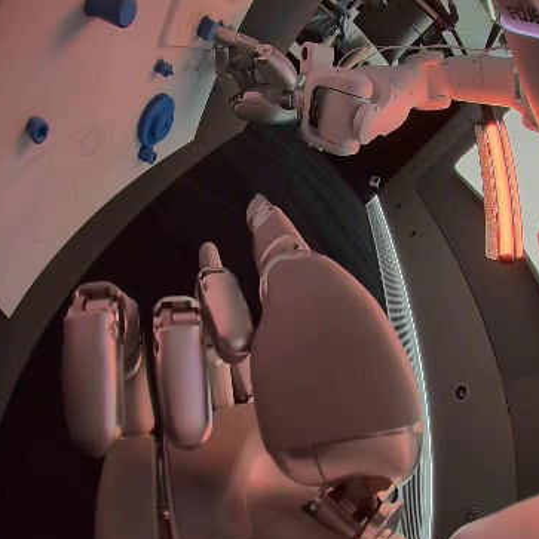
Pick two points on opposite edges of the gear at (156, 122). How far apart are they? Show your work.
Actual span: about 5.2 cm
Edges: (153, 144), (160, 95)
Span in the image = sqrt((160 - 153)^2 + (144 - 95)^2) = 49 px
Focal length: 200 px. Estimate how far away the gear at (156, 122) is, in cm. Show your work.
Distance from the camera = focal length * actual span / span in the image = 200 * 5.2 / 49 = 21.2 cm
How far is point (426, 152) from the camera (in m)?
2.11
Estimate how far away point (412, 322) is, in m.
1.60
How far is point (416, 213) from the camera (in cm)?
196.9
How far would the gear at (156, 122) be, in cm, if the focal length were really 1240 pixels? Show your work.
Distance from the camera = focal length * actual span / span in the image = 1240 * 5.2 / 49 = 131.6 cm
